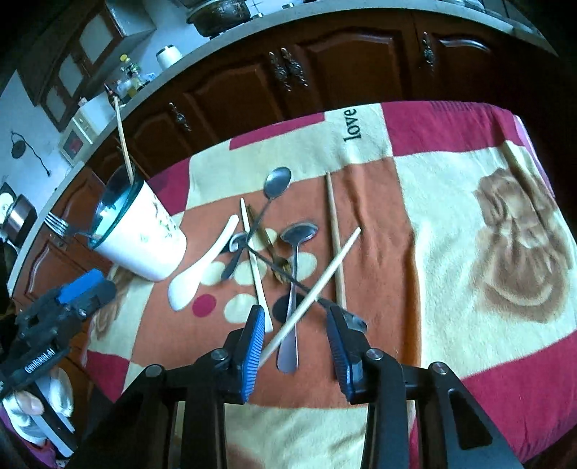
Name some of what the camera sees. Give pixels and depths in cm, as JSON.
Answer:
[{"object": "spoons", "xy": [299, 235], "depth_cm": 23.4}, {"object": "blanket", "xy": [451, 202], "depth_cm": 18.8}, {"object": "chopsticks", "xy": [334, 224], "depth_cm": 22.4}]

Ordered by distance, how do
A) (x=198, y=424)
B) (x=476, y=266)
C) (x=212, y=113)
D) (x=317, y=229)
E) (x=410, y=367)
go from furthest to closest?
1. (x=212, y=113)
2. (x=317, y=229)
3. (x=476, y=266)
4. (x=410, y=367)
5. (x=198, y=424)

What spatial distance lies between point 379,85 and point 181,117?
0.673 metres

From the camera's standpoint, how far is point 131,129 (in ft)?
2.097

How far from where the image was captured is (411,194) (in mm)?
212

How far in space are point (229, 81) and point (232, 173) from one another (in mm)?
461

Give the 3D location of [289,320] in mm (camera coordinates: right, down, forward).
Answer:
(-1, 53, 176)

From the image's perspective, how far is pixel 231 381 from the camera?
0.225ft

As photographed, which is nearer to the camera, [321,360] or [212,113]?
[321,360]

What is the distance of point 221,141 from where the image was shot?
716 mm

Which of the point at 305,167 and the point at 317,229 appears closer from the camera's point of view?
the point at 317,229

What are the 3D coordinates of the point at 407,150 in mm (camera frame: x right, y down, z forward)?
(147, -134, 230)

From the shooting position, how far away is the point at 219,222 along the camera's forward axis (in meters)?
0.301

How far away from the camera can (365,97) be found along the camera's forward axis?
513 mm

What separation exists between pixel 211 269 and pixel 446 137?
0.353 meters

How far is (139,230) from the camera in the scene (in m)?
0.217

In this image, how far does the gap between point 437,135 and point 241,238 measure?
29.3 cm

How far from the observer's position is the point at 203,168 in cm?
34.6
